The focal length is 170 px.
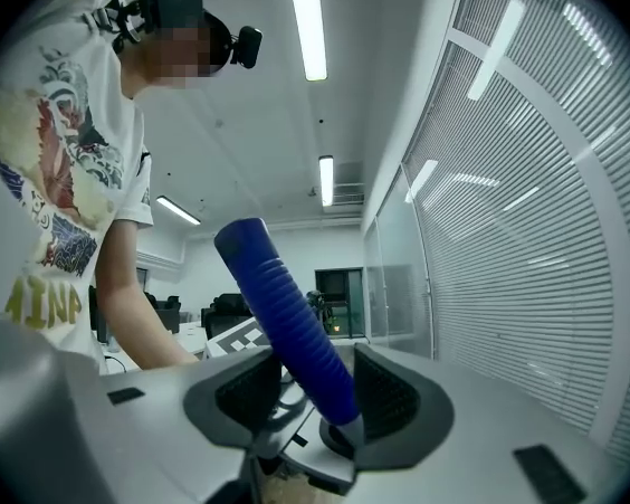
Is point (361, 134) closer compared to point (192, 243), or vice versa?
point (361, 134)

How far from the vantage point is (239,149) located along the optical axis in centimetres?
284.5

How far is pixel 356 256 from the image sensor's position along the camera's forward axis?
4574mm

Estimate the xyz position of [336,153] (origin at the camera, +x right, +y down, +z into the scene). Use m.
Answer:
(0.454, -2.078, 3.283)

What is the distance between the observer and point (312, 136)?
2798mm

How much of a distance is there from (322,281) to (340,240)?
1.239 m

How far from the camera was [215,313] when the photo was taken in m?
1.287

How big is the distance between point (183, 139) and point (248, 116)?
1273 mm

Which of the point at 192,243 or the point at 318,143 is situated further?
the point at 192,243

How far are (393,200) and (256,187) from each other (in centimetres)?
319.0

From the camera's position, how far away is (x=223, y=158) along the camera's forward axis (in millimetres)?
2790

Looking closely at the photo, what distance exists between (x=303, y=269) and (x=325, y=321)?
1571 millimetres

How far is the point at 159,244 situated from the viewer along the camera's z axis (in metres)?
3.841

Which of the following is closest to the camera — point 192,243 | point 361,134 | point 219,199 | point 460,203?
point 460,203

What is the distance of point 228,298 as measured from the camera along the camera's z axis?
1385 mm

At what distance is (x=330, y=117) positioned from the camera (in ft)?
8.285

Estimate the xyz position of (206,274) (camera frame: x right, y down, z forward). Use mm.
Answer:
(-3358, 655, 4630)
